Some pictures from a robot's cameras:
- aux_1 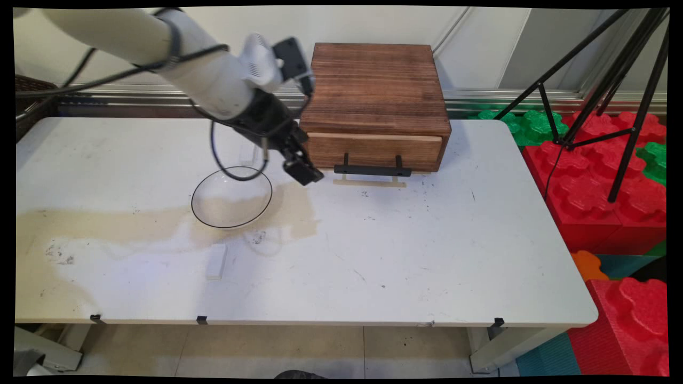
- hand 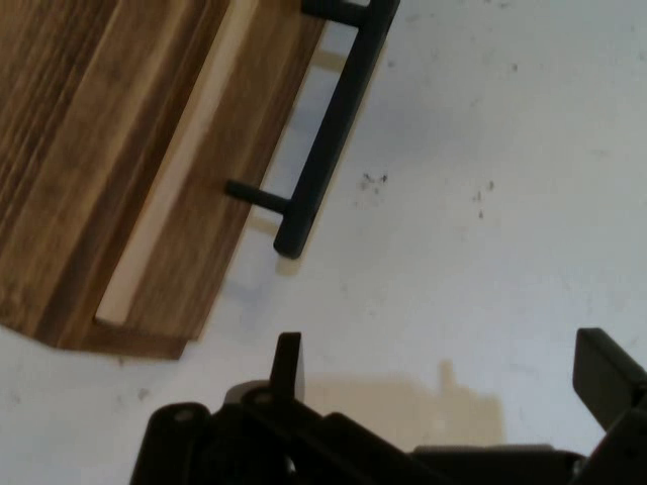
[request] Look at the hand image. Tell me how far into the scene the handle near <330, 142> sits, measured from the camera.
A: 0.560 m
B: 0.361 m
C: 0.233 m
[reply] B
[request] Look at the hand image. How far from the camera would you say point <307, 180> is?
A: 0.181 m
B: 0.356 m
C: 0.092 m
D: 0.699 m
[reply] B
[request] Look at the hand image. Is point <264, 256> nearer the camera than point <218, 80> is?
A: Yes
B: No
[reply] B
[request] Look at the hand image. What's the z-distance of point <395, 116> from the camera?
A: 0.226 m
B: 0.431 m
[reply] B
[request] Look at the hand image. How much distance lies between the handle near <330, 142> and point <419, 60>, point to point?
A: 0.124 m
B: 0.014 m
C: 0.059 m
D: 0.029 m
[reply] A
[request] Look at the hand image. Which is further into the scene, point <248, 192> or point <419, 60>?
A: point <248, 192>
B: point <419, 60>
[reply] B
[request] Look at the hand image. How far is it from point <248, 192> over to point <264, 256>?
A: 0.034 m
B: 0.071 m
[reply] B
